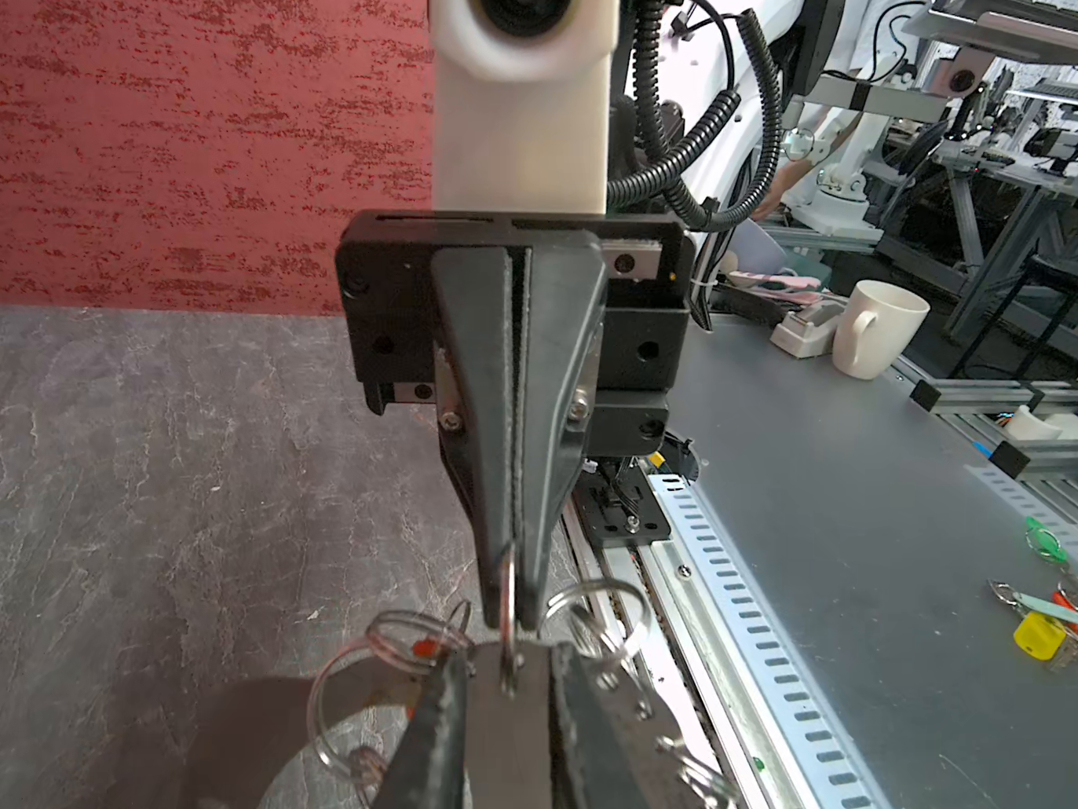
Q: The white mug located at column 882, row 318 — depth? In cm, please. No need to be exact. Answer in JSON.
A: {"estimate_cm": 64}
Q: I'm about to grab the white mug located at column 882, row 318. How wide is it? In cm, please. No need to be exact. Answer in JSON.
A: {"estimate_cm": 8}
